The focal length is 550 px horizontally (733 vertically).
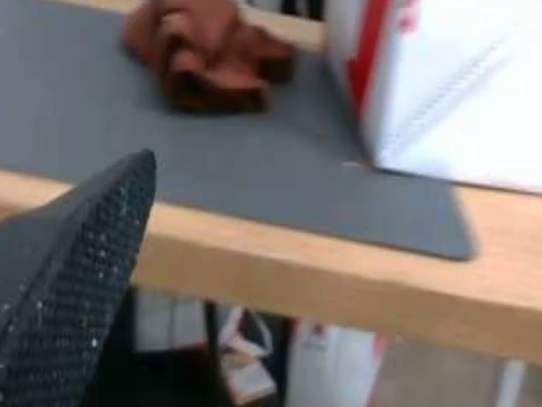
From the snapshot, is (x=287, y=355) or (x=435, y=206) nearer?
(x=435, y=206)

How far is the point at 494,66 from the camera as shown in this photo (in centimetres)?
32.3

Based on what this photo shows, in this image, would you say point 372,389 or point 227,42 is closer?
point 227,42

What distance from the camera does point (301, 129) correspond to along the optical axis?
38.0cm

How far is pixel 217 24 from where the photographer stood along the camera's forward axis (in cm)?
38.8

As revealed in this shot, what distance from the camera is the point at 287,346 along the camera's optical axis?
1373 millimetres

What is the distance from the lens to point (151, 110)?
37.1 centimetres

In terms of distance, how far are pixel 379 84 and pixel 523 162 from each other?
0.10m

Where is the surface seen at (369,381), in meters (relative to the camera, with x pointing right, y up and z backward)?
(0.242, -0.321, -1.320)

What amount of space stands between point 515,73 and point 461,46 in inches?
1.49

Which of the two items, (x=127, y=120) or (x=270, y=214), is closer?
(x=270, y=214)

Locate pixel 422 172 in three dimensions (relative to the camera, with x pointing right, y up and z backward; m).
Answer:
(0.097, 0.014, -0.340)

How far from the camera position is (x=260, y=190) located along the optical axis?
0.28 m

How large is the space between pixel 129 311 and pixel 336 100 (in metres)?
0.91

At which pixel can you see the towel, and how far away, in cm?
(202, 45), 37.5 cm

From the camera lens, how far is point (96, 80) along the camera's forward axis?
414 millimetres

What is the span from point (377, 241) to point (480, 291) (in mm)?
50

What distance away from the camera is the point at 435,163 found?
0.34 m
